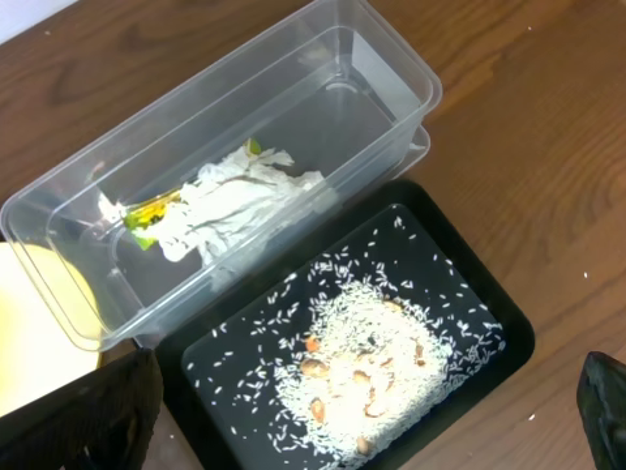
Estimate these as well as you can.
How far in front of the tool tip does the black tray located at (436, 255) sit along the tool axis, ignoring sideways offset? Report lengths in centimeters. about 28.4 cm
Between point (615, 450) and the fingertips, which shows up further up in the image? the fingertips
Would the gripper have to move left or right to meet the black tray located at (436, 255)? right
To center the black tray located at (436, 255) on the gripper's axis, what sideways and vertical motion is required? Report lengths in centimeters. 6.6 cm to the right and 11.3 cm down
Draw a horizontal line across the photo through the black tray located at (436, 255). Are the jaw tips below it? yes
